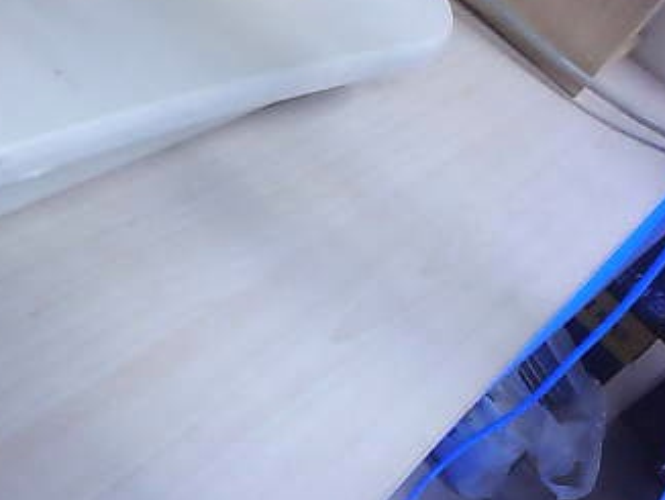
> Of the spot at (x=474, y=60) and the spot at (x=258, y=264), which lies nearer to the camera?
The nearer one is the spot at (x=258, y=264).
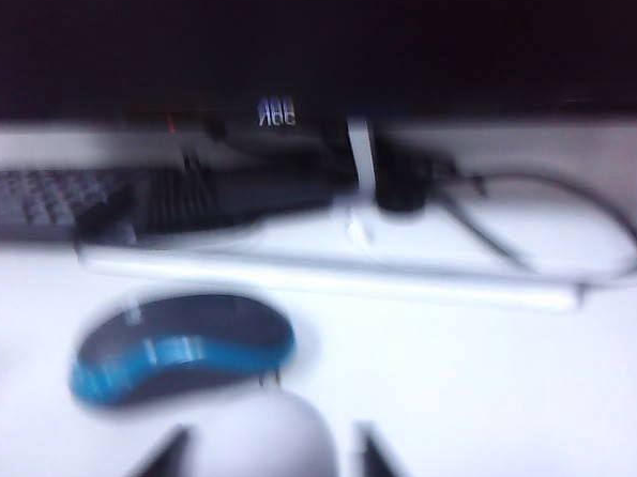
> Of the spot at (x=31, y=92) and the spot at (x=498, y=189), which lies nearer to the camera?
The nearer one is the spot at (x=31, y=92).
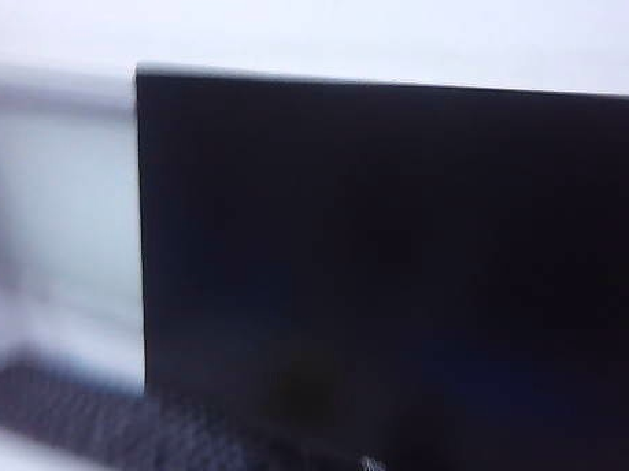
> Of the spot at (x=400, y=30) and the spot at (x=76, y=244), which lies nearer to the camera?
The nearer one is the spot at (x=400, y=30).
